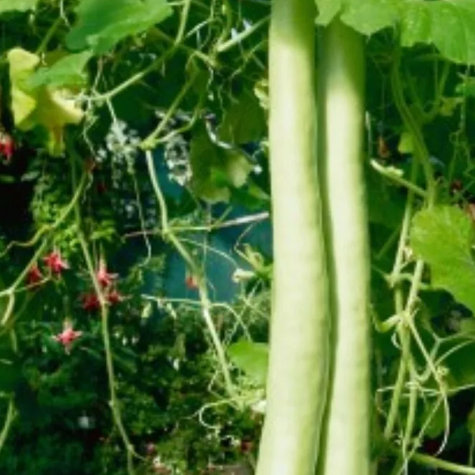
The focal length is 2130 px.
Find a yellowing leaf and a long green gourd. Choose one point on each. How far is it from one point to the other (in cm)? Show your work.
Yellowing leaf: pixel (40, 101), depth ~ 248.6 cm
Long green gourd: pixel (348, 303), depth ~ 212.0 cm
Difference in the image plane ~ 41.7 cm
Depth difference = 248.6 - 212.0 = 36.6 cm
Distance = sqrt(difference in the image plane**2 + depth difference**2) = sqrt(41.7**2 + 36.6**2) = 55.5 cm
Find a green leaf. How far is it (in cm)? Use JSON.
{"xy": [398, 1], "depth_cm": 210.2}
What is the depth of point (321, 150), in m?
2.14
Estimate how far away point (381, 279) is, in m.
2.39
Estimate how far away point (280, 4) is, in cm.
213.6
